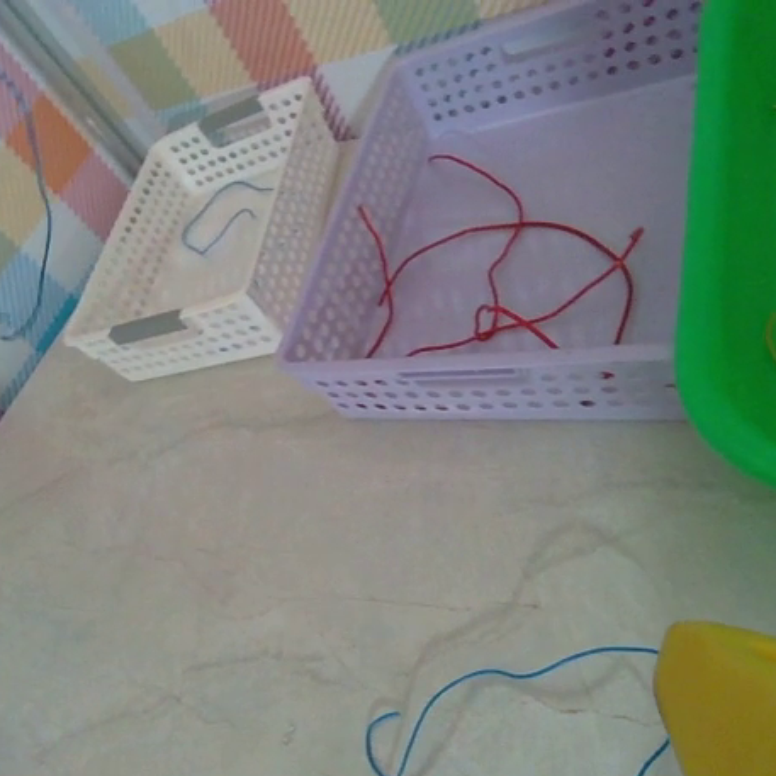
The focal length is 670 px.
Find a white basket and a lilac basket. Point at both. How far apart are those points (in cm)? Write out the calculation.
White basket: pixel (184, 318), depth ~ 52.5 cm
Lilac basket: pixel (564, 97), depth ~ 55.2 cm
Difference in the image plane ~ 36.4 cm
Depth difference = 55.2 - 52.5 = 2.7 cm
Total distance = sqrt(difference in the image plane**2 + depth difference**2) = sqrt(36.4**2 + 2.7**2) = 36.5 cm
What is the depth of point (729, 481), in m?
0.340
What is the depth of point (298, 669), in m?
0.404
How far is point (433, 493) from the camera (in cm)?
42.4
